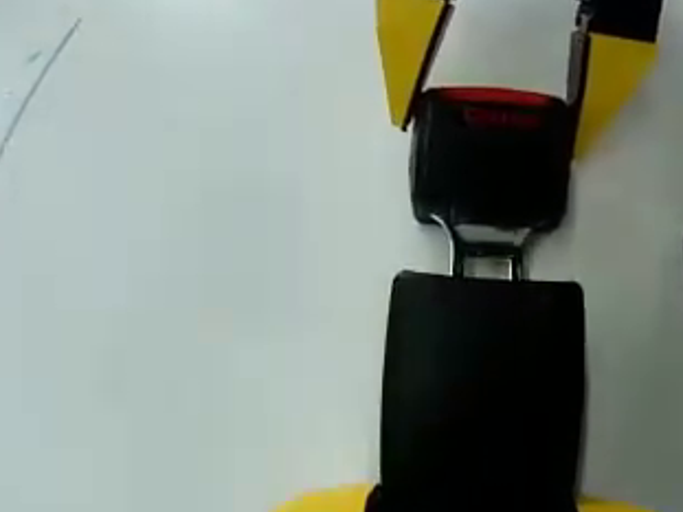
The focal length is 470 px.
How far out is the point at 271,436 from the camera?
136mm

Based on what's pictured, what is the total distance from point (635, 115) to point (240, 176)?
6.16 inches

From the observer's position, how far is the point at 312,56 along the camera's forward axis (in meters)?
0.195

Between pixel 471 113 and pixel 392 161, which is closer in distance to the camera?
pixel 471 113

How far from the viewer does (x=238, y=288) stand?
0.515ft

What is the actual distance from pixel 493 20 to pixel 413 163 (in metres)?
0.099

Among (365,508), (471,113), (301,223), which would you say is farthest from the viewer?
(301,223)

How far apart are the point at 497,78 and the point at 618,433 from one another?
140mm

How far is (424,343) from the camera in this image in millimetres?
105

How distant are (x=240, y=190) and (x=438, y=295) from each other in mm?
95

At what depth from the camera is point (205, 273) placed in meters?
0.162

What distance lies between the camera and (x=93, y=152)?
8.12 inches

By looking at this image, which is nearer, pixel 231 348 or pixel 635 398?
pixel 635 398

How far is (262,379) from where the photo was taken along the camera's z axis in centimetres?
14.3

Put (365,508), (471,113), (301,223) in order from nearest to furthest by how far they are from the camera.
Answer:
1. (365,508)
2. (471,113)
3. (301,223)

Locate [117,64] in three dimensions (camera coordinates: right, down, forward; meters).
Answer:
(-0.137, -0.108, 0.234)

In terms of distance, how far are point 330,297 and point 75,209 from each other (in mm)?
137

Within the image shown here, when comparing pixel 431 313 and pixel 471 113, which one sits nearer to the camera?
pixel 431 313

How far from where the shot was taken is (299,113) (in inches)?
7.15

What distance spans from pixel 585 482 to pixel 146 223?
182 mm

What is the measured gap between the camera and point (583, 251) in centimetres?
13.4

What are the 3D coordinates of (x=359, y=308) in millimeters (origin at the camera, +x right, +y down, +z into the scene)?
(5, 16, 144)

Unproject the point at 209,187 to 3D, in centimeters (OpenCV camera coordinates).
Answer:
(-5.3, -2.6, 17.7)
